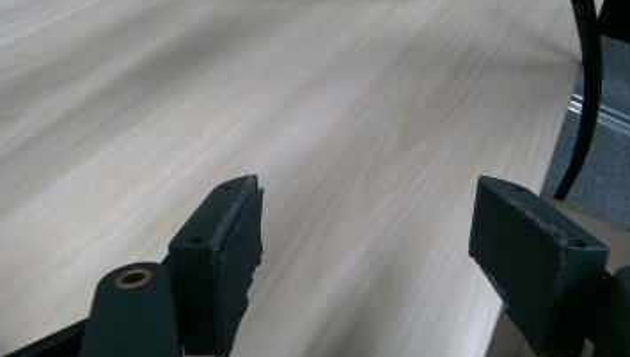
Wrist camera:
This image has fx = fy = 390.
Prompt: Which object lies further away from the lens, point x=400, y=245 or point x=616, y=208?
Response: Point x=616, y=208

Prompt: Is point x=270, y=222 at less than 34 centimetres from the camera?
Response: Yep

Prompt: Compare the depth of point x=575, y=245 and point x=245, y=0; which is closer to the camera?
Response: Point x=575, y=245

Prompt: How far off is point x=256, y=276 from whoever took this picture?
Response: 15.0 centimetres

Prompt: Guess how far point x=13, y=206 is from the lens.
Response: 16.4 centimetres

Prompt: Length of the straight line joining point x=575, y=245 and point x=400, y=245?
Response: 9.5 centimetres

